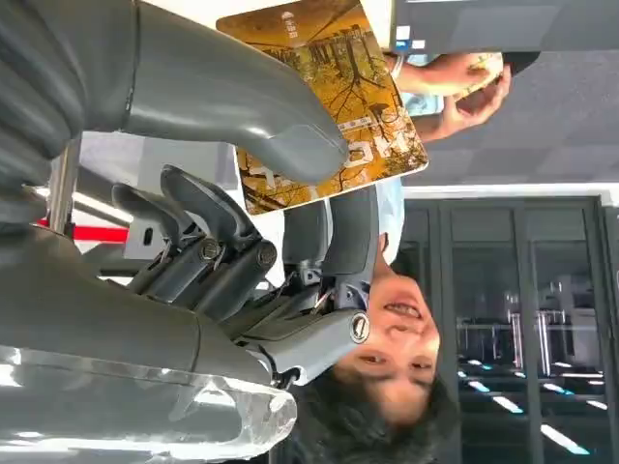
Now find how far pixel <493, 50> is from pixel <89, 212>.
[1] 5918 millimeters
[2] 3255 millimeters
2
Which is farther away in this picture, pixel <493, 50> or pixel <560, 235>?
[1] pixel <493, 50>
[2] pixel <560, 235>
2
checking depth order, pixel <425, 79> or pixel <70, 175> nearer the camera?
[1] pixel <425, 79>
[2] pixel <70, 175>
1
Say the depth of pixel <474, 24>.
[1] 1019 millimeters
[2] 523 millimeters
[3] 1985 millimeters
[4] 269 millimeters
2
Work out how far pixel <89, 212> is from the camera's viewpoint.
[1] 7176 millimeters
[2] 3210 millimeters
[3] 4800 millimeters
2
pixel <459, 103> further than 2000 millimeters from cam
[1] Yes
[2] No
2
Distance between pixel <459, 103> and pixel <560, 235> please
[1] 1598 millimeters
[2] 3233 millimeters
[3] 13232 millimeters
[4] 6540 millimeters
2
